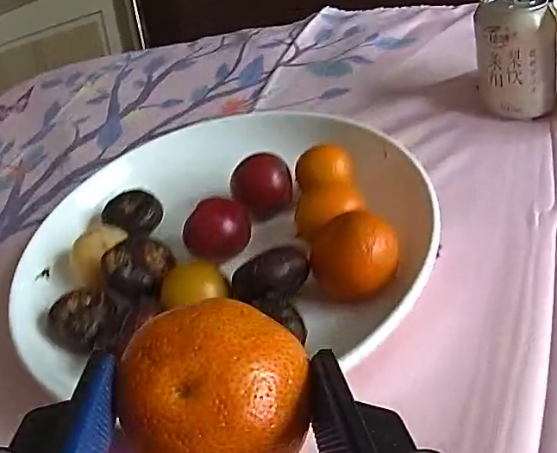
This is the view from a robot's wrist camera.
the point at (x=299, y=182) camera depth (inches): 13
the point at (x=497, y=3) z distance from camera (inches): 14
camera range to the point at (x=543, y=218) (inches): 12
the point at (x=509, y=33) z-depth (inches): 13
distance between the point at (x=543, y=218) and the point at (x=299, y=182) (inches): 6
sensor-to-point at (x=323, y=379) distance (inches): 4
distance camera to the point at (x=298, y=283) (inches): 10
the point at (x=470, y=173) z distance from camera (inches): 13
